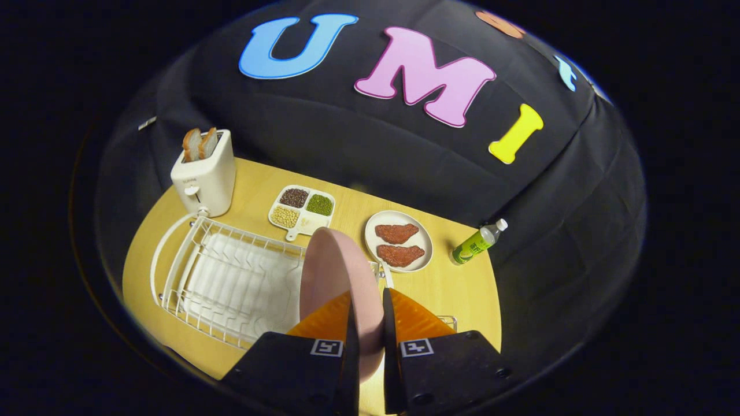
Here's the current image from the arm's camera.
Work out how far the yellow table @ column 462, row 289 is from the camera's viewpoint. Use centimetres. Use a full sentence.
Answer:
The camera is separated from the yellow table @ column 462, row 289 by 46.3 cm.
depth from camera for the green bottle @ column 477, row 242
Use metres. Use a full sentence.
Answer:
In camera coordinates, the green bottle @ column 477, row 242 has a depth of 0.444 m.
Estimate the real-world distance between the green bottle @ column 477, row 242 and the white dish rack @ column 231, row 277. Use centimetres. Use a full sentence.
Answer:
The green bottle @ column 477, row 242 and the white dish rack @ column 231, row 277 sit about 58.2 cm from each other.
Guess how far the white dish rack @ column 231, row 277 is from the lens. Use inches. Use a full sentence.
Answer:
In camera coordinates, the white dish rack @ column 231, row 277 has a depth of 10.9 in.
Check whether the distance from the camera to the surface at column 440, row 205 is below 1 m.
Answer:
yes
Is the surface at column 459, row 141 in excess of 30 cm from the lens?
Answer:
yes
